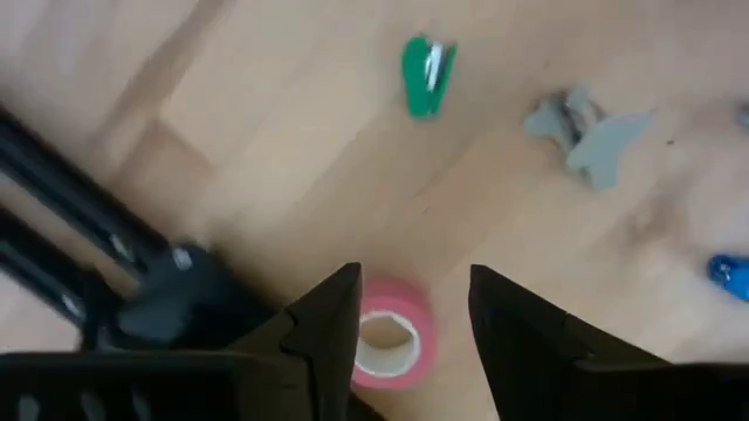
the green stapler located at (426, 76) span across: 24 mm
the pink tape roll located at (390, 335)-the grey staple remover located at (585, 132) closer to camera: The grey staple remover
the green stapler located at (426, 76) tip-to-tip length: 37 mm
camera range to the green stapler located at (426, 76): 189 mm
